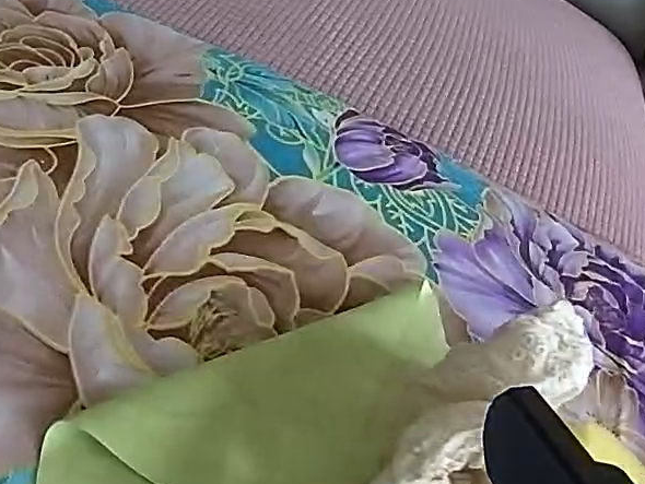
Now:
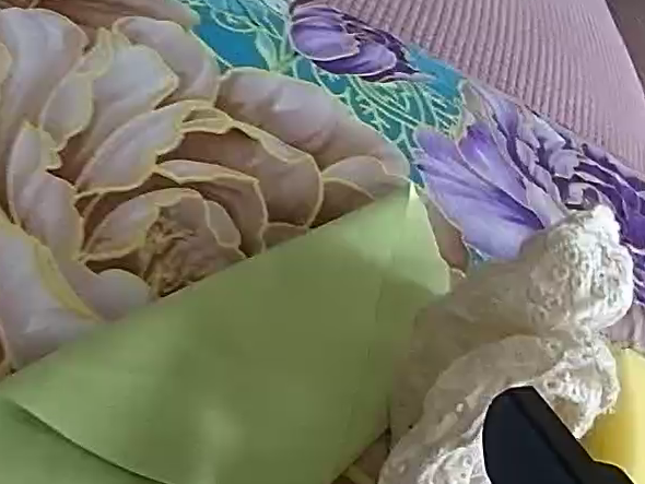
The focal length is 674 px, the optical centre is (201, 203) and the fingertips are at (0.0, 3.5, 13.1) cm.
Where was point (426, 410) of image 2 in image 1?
[395, 451]
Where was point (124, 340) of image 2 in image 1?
[173, 391]
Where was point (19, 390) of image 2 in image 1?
[87, 422]
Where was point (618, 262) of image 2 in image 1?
[574, 348]
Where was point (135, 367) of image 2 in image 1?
[179, 413]
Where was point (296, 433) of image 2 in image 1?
[304, 473]
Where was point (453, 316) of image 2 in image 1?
[428, 385]
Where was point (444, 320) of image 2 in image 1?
[421, 388]
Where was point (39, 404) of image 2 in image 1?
[103, 434]
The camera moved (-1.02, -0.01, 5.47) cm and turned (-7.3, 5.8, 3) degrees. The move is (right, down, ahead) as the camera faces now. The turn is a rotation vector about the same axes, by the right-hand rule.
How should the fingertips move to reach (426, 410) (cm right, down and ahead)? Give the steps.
In image 1: (395, 451)
Lens distortion: noticeable, but triangulation still works here
Without the rotation = (395, 451) rotated by (7.3, -5.8, -3) degrees = (327, 345)
Parallax in x = 327 − 426 = -99 px
Pixels from centre = 327 − 201 = 126 px
Depth = (focal length × move right − pixels from centre × move ahead) / parallax = (674 × (-1.02) − 126 × 5.47) / (-99) = (-687.48 − 689.22) / (-99) = -1376.7 / (-99) = 13.9 cm
Right of the camera ≈ 5.0 cm
Down from the camera ≈ 4.6 cm
Offset = (right, down, depth) − fingertips = (5.0, 4.6, 13.9) − (0.0, 3.5, 13.1) = (5.0, 1.1, 0.8) cm
Is that point where the fingertips would close? no
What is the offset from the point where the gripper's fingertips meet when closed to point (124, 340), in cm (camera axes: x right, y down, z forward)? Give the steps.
In image 1: (173, 391)
Lens distortion: too large to triangulate
Depth ≈ 19.1 cm
Right of the camera ≈ -2.3 cm
Down from the camera ≈ 4.0 cm
Offset = (right, down, depth) − fingertips = (-2.3, 4.0, 19.1) − (0.0, 3.5, 13.1) = (-2.3, 0.5, 6.0) cm
Is that point where the fingertips would close? no
